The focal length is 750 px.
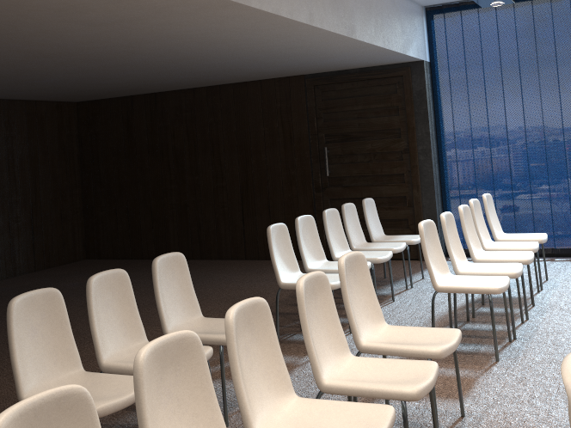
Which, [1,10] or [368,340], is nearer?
[368,340]

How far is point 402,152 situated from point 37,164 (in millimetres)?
5172

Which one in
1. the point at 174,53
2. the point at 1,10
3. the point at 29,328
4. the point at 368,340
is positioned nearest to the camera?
the point at 29,328

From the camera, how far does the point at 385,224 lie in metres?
9.76

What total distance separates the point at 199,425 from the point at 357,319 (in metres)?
1.65

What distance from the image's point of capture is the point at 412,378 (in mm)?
3429

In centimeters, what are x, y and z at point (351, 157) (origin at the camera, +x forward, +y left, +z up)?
(985, -85, 74)

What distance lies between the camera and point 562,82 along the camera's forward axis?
8.89 meters

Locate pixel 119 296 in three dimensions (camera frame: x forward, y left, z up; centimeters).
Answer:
(415, 90, -45)

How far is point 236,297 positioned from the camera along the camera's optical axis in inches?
311

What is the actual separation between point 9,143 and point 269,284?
4.34m

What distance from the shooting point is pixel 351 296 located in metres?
4.14

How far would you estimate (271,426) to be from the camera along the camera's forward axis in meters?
2.92

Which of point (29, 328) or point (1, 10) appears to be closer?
point (29, 328)

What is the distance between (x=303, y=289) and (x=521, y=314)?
3315 mm

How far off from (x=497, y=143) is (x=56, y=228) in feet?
20.7

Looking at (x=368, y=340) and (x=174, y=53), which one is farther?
(x=174, y=53)

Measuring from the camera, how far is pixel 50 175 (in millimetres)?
10948

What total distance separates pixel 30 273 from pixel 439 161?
5.77m

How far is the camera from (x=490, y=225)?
7.59 m

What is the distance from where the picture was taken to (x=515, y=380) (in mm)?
4828

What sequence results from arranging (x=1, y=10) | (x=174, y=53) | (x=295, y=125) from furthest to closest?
(x=295, y=125) → (x=174, y=53) → (x=1, y=10)

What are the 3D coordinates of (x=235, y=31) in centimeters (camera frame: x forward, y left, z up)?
(593, 40, 146)
